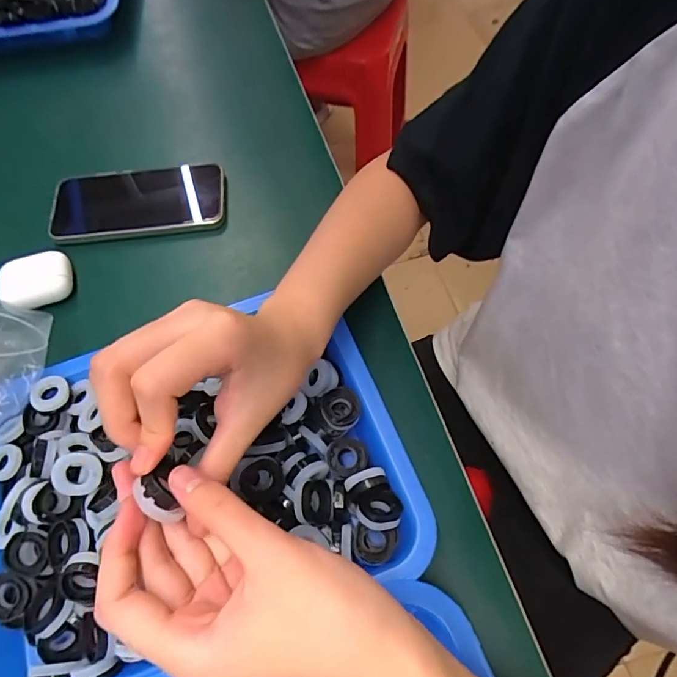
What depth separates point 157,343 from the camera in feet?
0.660

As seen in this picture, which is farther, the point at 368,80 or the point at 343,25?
the point at 368,80

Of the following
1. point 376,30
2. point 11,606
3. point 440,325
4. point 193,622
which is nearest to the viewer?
point 193,622

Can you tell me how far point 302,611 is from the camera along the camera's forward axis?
17.6cm

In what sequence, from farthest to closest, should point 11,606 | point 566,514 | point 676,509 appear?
point 566,514 > point 676,509 > point 11,606

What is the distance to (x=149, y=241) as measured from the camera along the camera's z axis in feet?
1.447

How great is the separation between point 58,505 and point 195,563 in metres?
0.134

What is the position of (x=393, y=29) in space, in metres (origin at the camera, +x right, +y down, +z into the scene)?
(0.115, -0.664, 1.103)

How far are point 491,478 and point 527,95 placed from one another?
17.06 inches

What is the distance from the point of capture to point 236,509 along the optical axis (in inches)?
7.56

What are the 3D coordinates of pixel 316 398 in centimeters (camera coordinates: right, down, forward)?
(-1.6, 4.3, 33.3)

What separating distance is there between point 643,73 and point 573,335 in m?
0.151

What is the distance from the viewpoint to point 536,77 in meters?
0.268

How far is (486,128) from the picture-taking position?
30.6 cm

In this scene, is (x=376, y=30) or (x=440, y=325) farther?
(x=376, y=30)

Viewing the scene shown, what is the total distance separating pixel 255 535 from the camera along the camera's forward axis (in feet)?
0.615

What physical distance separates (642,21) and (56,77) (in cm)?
60.5

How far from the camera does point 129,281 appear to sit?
43.1 cm

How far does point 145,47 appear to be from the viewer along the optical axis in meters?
0.593

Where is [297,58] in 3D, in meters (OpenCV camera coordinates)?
(-0.084, -0.555, 1.006)

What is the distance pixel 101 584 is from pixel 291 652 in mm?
78

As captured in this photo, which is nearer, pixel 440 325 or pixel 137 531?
pixel 137 531

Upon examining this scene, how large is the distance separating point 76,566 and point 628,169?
13.83 inches
